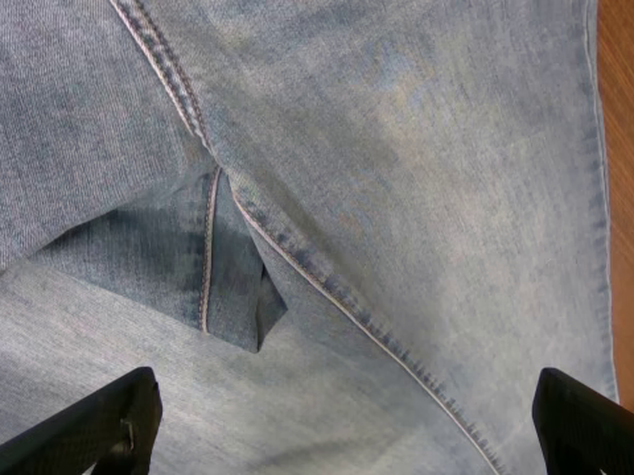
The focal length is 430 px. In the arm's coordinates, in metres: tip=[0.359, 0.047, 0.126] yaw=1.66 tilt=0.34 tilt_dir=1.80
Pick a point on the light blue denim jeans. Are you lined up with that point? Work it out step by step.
Light blue denim jeans: pixel (295, 173)
Where the gripper would land: (257, 201)
Offset right in the picture ≈ 0.020 m
Offset up in the picture ≈ 0.013 m
Picture right, in the arm's axes = (cos(yaw), sin(yaw)) = (cos(1.66), sin(1.66)) = (-0.089, 0.996)
Picture up, in the arm's axes = (-sin(yaw), cos(yaw)) = (-0.996, -0.089)
Move = offset right · picture right + offset up · picture up = 0.020 · (-0.089, 0.996) + 0.013 · (-0.996, -0.089) = (-0.015, 0.019) m
New position = tip + move = (0.359, 0.047) + (-0.015, 0.019) = (0.344, 0.066) m
Length of the move = √((-0.015)² + 0.019²) = 0.024 m
Lined up (within 0.02 m)? 0.024 ≥ 0.02, so no
